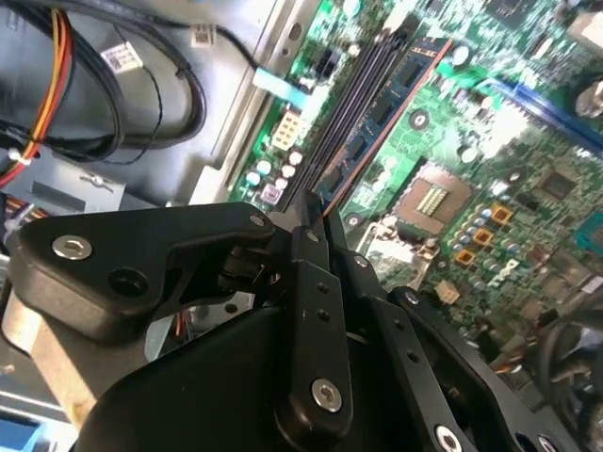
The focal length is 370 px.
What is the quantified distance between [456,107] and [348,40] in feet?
0.24

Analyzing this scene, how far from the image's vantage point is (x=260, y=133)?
22.0 centimetres

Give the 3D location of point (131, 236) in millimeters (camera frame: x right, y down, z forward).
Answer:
(-36, 2, 79)

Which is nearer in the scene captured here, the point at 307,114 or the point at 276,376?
the point at 276,376

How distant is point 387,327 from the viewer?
88 millimetres

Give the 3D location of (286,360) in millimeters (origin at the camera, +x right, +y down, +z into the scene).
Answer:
(-3, 25, 69)

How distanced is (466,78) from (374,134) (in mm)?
101

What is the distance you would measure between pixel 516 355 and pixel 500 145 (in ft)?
0.49

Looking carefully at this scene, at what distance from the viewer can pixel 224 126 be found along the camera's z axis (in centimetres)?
23.2

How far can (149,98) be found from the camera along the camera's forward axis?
22.2 cm

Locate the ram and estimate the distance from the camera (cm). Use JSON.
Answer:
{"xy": [382, 113], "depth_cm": 14.8}

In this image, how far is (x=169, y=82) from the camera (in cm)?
21.8

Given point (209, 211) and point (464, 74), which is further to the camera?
point (464, 74)

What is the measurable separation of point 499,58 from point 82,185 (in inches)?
9.17

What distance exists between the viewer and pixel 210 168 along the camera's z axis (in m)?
0.23

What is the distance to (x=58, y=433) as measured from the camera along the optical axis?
0.12 metres

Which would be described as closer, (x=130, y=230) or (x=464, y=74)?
(x=130, y=230)

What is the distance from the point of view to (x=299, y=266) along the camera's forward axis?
0.10 metres
